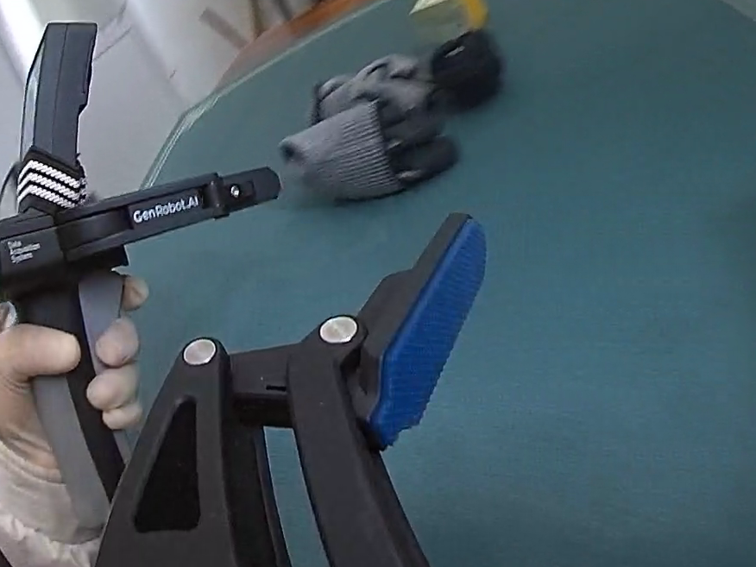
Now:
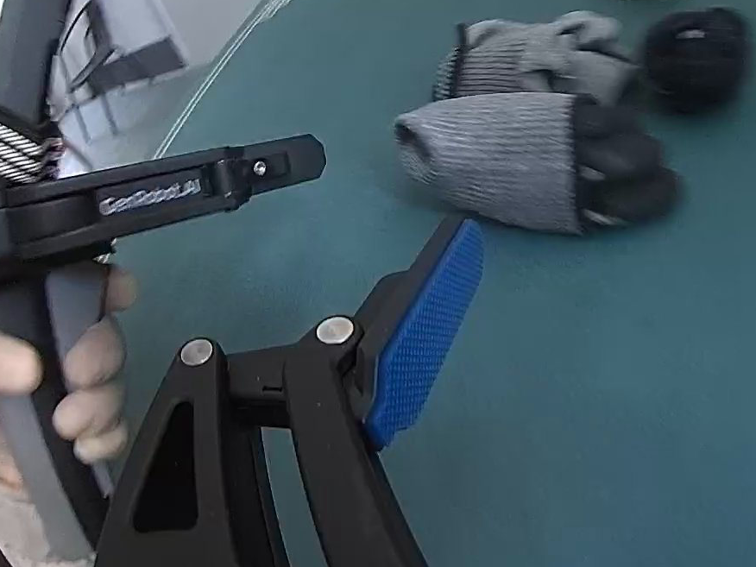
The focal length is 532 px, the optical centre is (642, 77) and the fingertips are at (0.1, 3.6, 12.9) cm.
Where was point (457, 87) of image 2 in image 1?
[318, 122]
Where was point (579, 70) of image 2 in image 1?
[389, 92]
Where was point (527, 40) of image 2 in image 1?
[354, 81]
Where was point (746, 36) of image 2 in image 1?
[492, 43]
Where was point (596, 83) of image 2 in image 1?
[405, 99]
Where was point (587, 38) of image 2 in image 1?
[393, 71]
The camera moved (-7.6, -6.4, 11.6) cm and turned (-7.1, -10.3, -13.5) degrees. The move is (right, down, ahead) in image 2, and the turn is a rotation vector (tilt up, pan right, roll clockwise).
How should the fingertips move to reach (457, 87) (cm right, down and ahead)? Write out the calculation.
Same point in image 1: (318, 122)
Lens distortion: large, but it mostly cancels out here
Corrected for the turn = (318, 122) rotated by (7.1, 10.3, 13.5) degrees = (441, -5)
Disparity in y = -5 - 87 = -92 px
Pixels from centre = -5 - 77 = -82 px
Depth = (focal length * move down - pixels from centre * move ahead) / disparity = (532 * (-6.4) - (-82) * 11.6) / (-92) = (-3404.8 - (-951.2)) / (-92) = -2453.6 / (-92) = 26.7 cm
Right of the camera: about -9.7 cm
Down from the camera: about 0.5 cm
From the fingertips = (right, down, depth) - fingertips = (-9.7, 0.5, 26.7) - (0.1, 3.6, 12.9) = (-9.8, -3.1, 13.8) cm
Would the fingertips close on that exact spot? no
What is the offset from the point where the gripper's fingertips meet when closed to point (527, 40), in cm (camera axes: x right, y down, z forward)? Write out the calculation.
Same point in image 1: (354, 81)
Lens distortion: too large to triangulate
Depth by eye: about 24.2 cm
Right of the camera = (x - centre x) * depth / focal length = (527 - 642) * 24.2 / 532 = -5.2 cm
Down from the camera = (y - centre y) * depth / focal length = (40 - 77) * 24.2 / 532 = -1.7 cm
From the fingertips = (right, down, depth) - fingertips = (-5.2, -1.7, 24.2) - (0.1, 3.6, 12.9) = (-5.3, -5.3, 11.3) cm
Would the fingertips close on that exact spot? no
